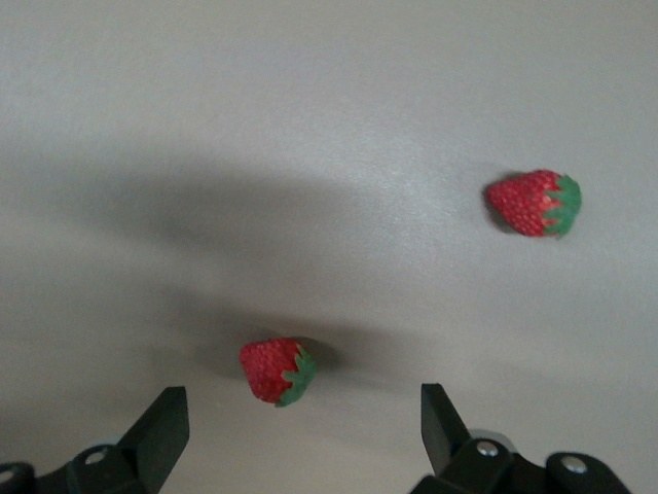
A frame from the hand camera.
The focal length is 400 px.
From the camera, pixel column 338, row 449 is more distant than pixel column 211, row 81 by 3.0 centimeters.
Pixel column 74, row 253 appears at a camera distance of 19.0 centimeters.
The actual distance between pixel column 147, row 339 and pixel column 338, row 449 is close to 11.5 centimeters.
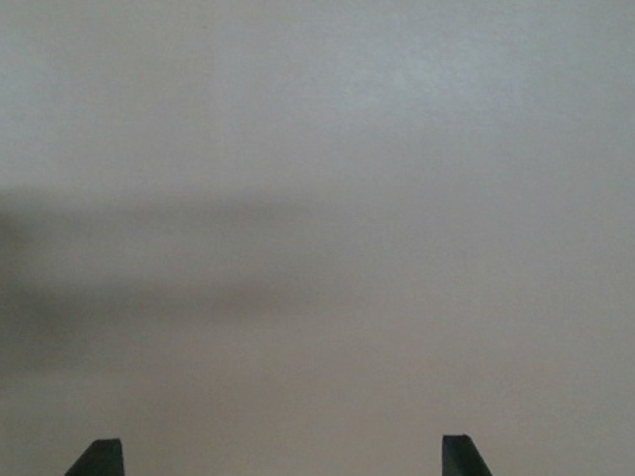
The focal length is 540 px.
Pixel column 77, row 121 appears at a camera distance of 59.7 centimeters.
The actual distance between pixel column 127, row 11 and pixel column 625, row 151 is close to 56.4 centimeters.
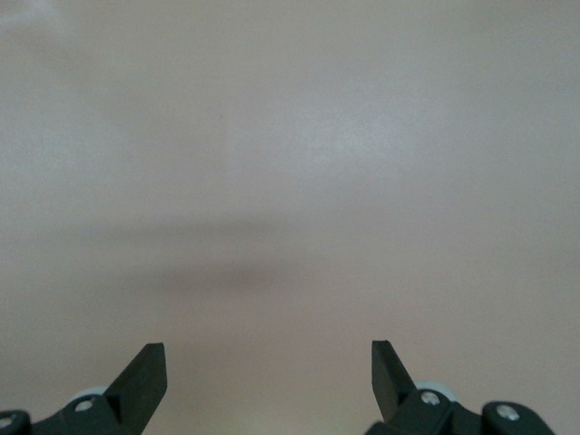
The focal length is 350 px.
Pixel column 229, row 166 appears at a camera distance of 62.7 centimeters.
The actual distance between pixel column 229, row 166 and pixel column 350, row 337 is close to 39.5 centimeters.
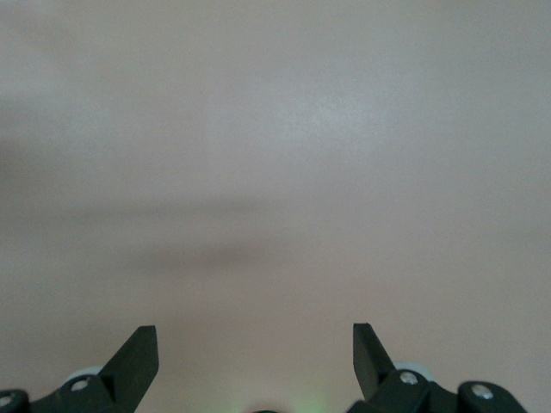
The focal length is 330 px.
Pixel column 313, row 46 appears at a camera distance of 59.6 centimeters.
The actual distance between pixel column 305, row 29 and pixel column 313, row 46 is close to 3.3 centimeters.
